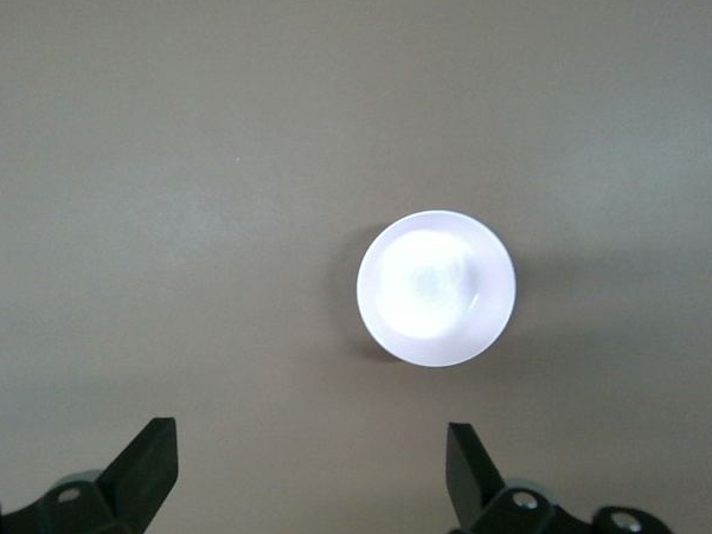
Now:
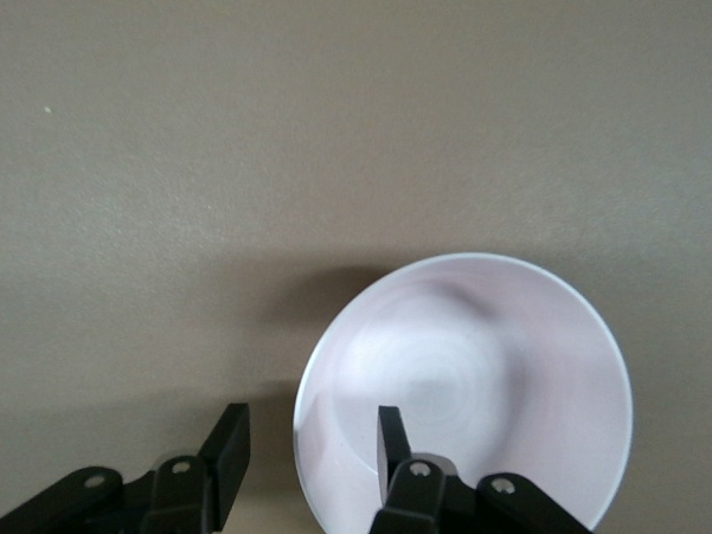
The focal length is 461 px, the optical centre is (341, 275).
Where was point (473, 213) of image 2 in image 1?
[443, 191]
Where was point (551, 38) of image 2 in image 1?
[479, 96]
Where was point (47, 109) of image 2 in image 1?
[237, 161]
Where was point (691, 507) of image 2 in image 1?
[578, 342]
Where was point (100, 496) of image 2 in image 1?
on the gripper
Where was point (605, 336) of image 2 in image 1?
[500, 245]
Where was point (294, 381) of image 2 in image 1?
[357, 281]
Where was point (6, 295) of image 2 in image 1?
[225, 247]
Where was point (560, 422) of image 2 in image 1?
[490, 292]
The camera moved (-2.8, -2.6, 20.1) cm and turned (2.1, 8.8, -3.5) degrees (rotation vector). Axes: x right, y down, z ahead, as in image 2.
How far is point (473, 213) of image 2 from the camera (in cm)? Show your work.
In image 1: (443, 191)
Lens distortion: small
With the camera's turn undone = (443, 191) rotated by (-2.1, -8.8, 3.5) degrees = (375, 214)
Parallax in x = 375 − 473 = -98 px
Pixels from centre = 375 − 341 = 34 px
Depth = (focal length × move right − pixels from centre × move ahead) ÷ parallax = (461 × (-2.8) − 34 × 20.1) ÷ (-98) = (-1290.8 − 683.4) ÷ (-98) = -1974.2 ÷ (-98) = 20.1 cm
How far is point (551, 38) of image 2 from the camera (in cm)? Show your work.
In image 1: (479, 96)
Lens distortion: small
With the camera's turn undone = (479, 96) rotated by (-2.1, -8.8, 3.5) degrees = (413, 127)
Parallax in x = 413 − 551 = -138 px
Pixels from centre = 413 − 341 = 72 px
Depth = (focal length × move right − pixels from centre × move ahead) ÷ parallax = (461 × (-2.8) − 72 × 20.1) ÷ (-138) = (-1290.8 − 1447.2) ÷ (-138) = -2738 ÷ (-138) = 19.8 cm
